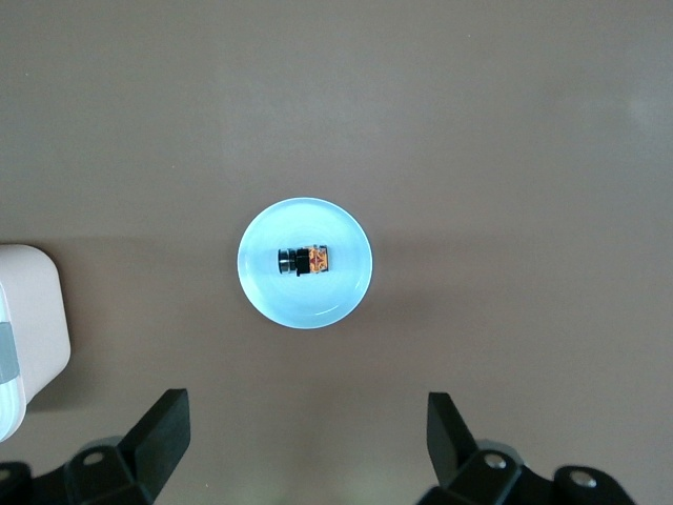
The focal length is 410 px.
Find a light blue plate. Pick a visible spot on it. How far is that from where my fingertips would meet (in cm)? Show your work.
Where the fingertips would meet: pixel (312, 402), depth ≈ 16.4 cm
Light blue plate: pixel (311, 300), depth ≈ 58.5 cm
Forward = object depth - fingertip depth = 58.5 - 16.4 = 42.1 cm
Right of the fingertips ≈ -2.8 cm
Down from the fingertips ≈ 0.7 cm
Total distance = sqrt(forward^2 + right^2 + down^2) = sqrt(42.1^2 + (-2.8)^2 + 0.7^2) = 42.2 cm
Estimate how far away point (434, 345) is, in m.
0.603
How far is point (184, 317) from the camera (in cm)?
58.8
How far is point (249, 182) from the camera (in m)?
0.554
